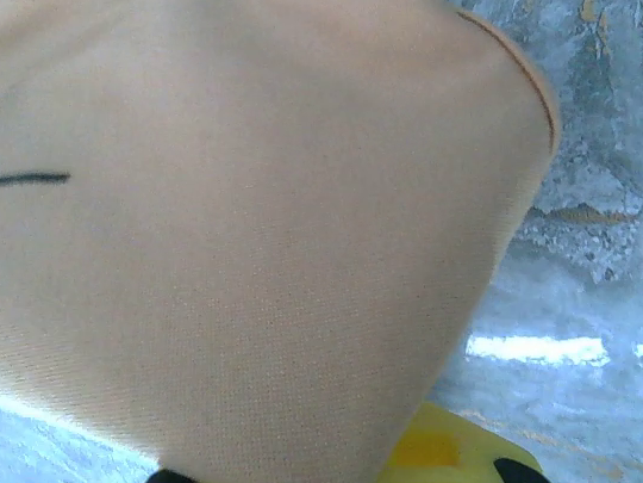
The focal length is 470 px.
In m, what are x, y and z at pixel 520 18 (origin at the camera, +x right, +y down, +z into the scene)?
(0.048, -0.054, 0.109)

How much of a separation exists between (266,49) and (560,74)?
0.237 ft

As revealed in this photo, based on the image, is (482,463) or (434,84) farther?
(434,84)

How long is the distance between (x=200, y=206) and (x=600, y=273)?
10.3cm

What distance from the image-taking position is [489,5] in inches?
4.34

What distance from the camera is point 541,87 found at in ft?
0.35

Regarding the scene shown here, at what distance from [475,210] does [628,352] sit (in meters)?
0.07

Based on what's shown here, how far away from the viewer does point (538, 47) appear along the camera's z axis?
0.11 metres

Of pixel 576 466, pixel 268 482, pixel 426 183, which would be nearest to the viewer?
pixel 268 482

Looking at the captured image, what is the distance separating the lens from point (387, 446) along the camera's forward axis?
68 millimetres

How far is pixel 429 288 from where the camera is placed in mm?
81

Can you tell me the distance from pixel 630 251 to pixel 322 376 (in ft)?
0.30

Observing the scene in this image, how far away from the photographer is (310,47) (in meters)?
0.11

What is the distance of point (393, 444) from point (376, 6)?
0.10m

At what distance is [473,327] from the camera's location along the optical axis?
139 mm

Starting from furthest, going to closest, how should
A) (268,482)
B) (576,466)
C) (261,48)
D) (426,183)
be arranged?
(576,466)
(261,48)
(426,183)
(268,482)

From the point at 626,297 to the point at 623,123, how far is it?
0.04 meters

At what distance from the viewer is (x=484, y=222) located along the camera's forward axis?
9.1 cm

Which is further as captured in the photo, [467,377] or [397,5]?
[467,377]

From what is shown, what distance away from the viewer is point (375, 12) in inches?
4.43

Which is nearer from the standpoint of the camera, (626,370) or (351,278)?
(351,278)

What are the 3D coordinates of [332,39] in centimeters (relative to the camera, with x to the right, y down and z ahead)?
(0.3, -4.9, 11.3)

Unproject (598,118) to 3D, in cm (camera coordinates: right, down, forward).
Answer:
(6.7, -3.0, 10.9)
